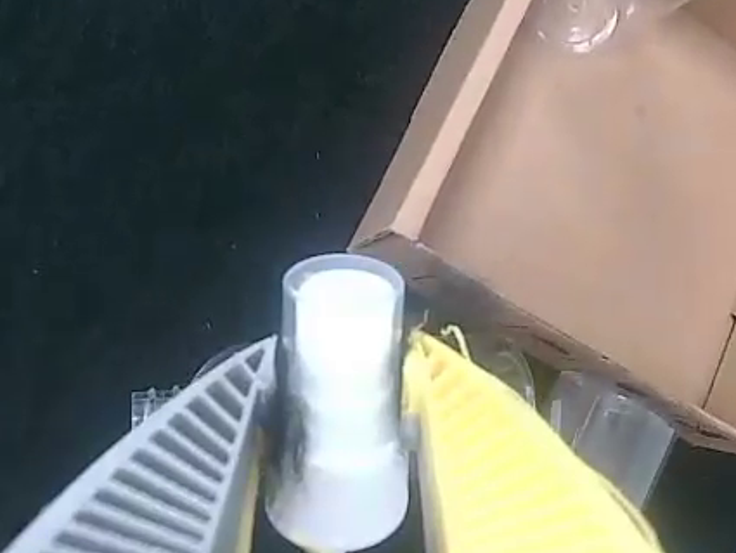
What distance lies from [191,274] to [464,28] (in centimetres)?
12.3

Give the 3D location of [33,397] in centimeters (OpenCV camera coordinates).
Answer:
(-9.7, 3.5, 23.3)

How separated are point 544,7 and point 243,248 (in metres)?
0.14

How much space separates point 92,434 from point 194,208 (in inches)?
2.91

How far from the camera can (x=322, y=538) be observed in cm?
12.7

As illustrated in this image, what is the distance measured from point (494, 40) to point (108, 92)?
120 mm

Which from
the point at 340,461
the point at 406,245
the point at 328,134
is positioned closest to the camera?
the point at 340,461

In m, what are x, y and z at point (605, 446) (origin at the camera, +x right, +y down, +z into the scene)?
(0.074, 0.053, 0.244)

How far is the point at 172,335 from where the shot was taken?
0.24 meters

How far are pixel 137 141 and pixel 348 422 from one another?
0.16m

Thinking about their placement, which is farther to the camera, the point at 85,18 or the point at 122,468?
the point at 85,18

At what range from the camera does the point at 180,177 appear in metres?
0.25

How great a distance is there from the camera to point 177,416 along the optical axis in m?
0.11

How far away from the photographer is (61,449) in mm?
234

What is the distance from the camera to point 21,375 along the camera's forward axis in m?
0.23

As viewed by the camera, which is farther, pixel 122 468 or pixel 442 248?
pixel 442 248

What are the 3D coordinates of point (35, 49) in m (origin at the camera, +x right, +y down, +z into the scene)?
(-0.102, -0.070, 0.243)

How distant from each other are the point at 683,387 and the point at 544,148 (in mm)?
102

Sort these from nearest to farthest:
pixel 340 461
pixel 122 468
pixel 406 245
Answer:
pixel 122 468 < pixel 340 461 < pixel 406 245

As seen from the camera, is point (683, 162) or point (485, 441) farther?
point (683, 162)

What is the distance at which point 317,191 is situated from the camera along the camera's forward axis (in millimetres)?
262

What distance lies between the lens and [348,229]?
10.35 inches

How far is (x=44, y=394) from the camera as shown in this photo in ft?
0.77
